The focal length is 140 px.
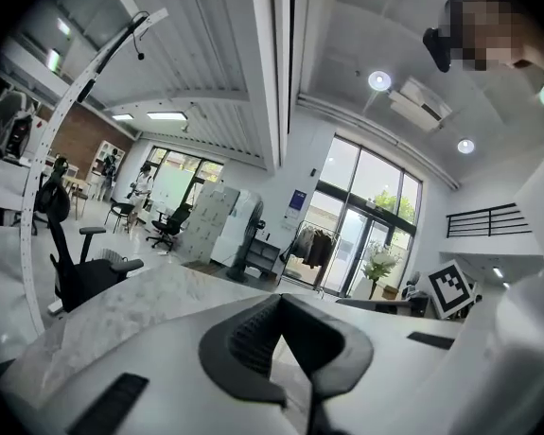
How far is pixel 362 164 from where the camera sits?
3.859 metres

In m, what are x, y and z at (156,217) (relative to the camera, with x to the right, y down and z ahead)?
(-3.118, -0.021, 3.307)

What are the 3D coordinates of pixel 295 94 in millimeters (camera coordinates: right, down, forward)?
(622, -3499, 3320)

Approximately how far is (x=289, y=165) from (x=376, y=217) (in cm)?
288.6

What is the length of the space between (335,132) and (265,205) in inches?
128.66

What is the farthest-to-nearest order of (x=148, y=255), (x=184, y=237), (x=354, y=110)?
1. (x=354, y=110)
2. (x=184, y=237)
3. (x=148, y=255)

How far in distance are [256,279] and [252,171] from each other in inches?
104.67

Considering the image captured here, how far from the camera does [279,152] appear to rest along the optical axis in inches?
120.79

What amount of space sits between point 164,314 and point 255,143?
3411 millimetres

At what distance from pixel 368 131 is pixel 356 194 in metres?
2.074

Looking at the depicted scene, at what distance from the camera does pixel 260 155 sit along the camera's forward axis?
3.551m

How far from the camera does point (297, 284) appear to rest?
11.202ft

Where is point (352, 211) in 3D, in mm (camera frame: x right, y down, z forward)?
(2268, -193, 3703)

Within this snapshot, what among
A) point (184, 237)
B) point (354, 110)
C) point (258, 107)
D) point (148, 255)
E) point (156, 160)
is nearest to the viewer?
point (258, 107)

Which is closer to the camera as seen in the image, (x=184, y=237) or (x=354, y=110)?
(x=184, y=237)

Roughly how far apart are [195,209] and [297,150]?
9.898ft

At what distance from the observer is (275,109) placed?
1.840 meters

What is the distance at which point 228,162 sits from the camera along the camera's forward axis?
12.424 feet

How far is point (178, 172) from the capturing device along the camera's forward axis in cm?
413.6

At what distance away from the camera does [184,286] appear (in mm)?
384

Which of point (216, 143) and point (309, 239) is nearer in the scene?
point (309, 239)

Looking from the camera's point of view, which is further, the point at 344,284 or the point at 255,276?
the point at 344,284

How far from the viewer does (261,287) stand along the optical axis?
2472 mm
